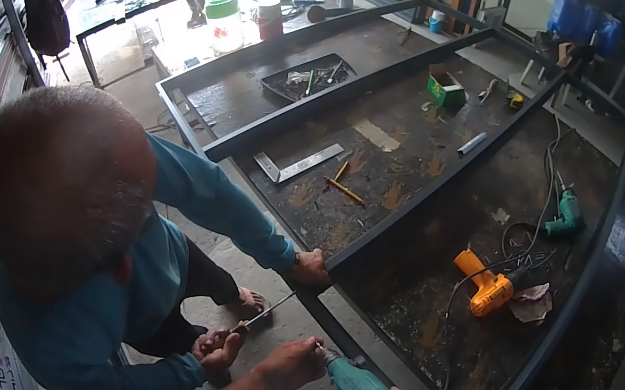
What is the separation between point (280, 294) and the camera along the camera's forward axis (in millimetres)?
1422

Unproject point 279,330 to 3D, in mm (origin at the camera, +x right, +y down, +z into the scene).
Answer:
(-143, 593, 1340)

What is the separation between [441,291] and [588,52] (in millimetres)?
2624

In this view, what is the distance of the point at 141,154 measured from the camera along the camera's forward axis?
9.23 inches

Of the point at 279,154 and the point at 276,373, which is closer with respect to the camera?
the point at 276,373

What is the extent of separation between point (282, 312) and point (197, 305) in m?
0.392

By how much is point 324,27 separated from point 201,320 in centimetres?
152.4

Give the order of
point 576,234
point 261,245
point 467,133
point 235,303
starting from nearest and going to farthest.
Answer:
point 261,245, point 576,234, point 467,133, point 235,303

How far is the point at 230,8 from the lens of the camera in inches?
50.08

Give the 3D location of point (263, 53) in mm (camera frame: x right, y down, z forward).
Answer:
(-229, -651, 1409)

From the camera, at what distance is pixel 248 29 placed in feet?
4.621

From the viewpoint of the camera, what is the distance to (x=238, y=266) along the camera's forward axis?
1.541 meters

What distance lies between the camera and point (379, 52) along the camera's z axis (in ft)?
4.429

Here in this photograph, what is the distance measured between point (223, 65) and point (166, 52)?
0.411 meters

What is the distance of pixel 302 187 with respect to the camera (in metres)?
0.917

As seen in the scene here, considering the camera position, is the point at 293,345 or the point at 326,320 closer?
the point at 293,345

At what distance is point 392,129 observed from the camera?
3.475 feet

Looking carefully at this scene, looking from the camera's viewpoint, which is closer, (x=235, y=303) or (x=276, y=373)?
(x=276, y=373)

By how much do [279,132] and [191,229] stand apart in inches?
36.71

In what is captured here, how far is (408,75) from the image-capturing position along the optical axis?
1246 mm

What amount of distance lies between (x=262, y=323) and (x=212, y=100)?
3.124 ft

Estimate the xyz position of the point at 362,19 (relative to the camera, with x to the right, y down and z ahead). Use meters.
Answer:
(0.275, -0.965, 1.617)

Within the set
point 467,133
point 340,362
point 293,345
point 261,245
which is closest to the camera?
point 340,362
